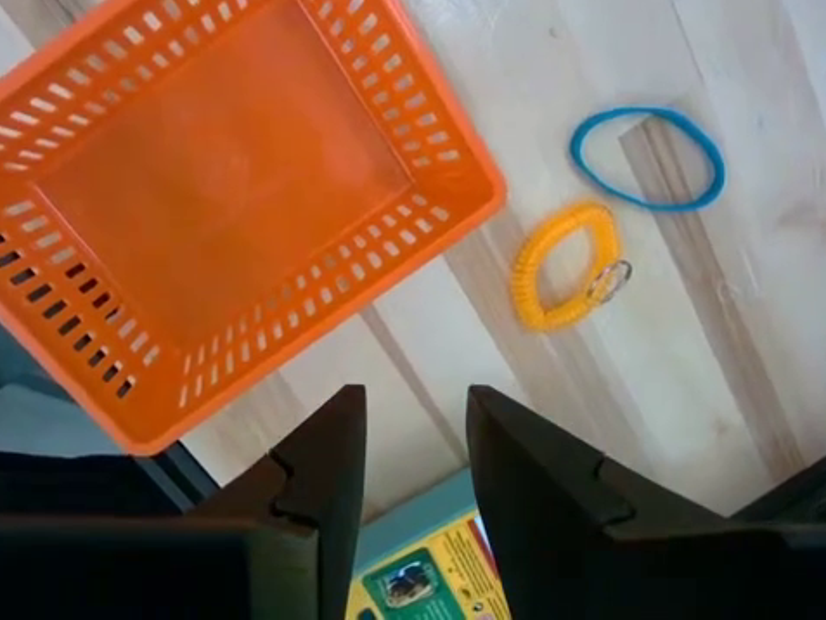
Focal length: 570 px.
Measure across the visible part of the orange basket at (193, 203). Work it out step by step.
Physical size ≈ 15.1 cm
Opposite edges: (1, 321), (413, 26)
Size in the image = √((413 − 1)² + (321 − 26)²) = 507 px
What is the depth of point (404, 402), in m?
0.261
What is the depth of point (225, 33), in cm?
20.7
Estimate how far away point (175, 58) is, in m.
0.200
